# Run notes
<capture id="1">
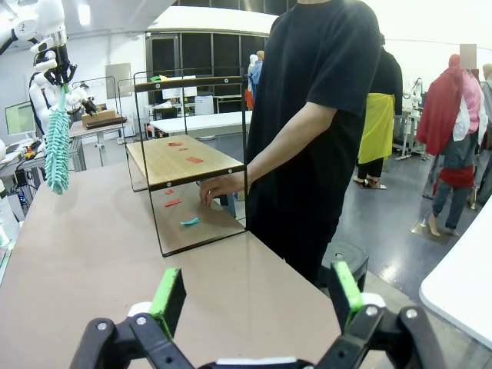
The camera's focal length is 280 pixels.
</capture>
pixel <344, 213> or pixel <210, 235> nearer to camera Pixel <210, 235>
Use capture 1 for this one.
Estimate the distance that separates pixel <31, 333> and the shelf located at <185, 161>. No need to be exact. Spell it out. Forty-eight centimetres
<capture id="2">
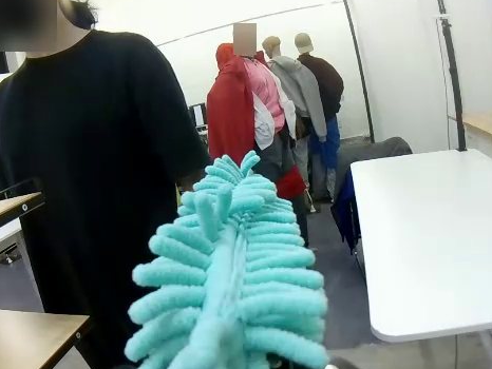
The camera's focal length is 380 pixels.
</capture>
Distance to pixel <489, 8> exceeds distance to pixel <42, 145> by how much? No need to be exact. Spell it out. Fifty-seven centimetres
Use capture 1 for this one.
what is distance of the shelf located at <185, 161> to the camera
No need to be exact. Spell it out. Sixty-one centimetres
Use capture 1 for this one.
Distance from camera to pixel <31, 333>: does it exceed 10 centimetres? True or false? True
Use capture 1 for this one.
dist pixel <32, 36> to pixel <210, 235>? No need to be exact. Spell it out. Eighty-eight centimetres
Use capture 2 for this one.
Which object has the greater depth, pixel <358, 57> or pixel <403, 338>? Pixel <358, 57>
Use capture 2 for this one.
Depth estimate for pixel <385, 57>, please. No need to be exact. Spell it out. Three hundred twenty-two centimetres
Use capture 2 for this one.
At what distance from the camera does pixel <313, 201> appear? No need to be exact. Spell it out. Three hundred fifty-five centimetres
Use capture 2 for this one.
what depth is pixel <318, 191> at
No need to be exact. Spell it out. Three hundred fifty-six centimetres
